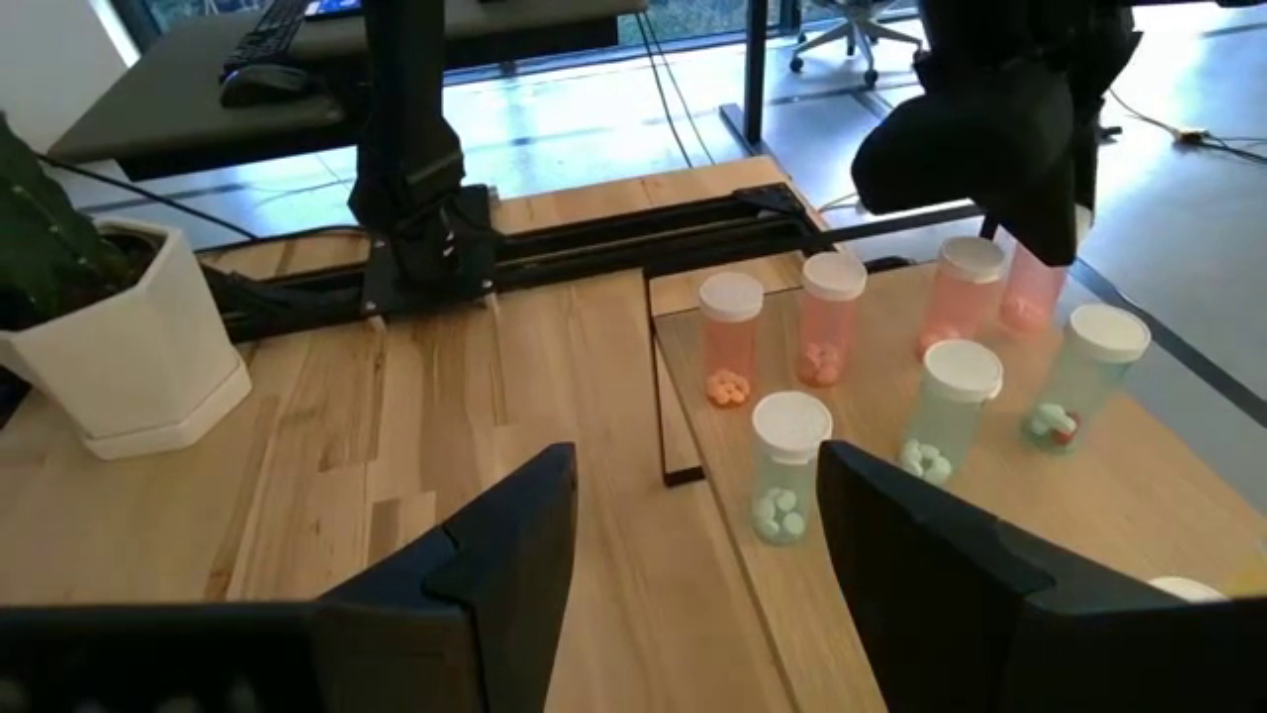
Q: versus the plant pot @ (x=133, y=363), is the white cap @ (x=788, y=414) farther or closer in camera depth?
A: Closer.
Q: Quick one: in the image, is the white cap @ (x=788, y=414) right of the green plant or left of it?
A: Right.
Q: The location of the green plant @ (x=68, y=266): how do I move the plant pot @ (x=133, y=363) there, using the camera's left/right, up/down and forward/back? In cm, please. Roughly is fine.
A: Left 2 centimeters, up 7 centimeters and back 3 centimeters.
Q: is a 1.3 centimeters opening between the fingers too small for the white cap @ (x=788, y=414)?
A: Yes.
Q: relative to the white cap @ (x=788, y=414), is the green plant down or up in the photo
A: Up.
